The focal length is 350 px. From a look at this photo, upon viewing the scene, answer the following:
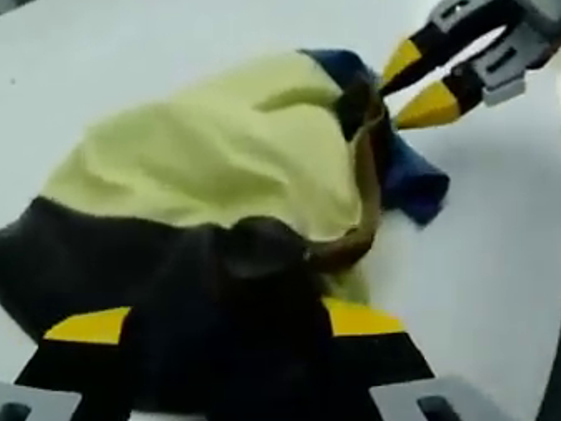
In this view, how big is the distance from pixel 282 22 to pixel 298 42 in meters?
0.077

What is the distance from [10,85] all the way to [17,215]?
26.1 cm

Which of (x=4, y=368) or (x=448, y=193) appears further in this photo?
(x=448, y=193)

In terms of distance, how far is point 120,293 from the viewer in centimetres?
15.2

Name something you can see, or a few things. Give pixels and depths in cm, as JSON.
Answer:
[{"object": "garment", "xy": [228, 155], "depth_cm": 17.5}]

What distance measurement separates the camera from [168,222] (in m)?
0.170

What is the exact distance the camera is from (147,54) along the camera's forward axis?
0.371m

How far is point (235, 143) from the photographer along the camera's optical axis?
0.585 feet

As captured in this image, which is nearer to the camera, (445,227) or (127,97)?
(445,227)

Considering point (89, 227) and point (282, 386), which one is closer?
point (282, 386)

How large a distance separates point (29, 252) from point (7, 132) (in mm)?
203

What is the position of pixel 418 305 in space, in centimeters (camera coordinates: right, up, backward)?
(7.6, -5.3, -17.8)

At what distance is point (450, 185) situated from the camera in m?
0.234

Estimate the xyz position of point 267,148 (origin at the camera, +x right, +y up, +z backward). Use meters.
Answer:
(-0.007, 0.031, -0.177)

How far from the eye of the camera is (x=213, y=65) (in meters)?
0.346

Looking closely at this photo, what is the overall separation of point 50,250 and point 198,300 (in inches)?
3.40

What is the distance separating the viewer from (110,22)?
1.536 ft

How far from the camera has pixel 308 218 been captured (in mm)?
162
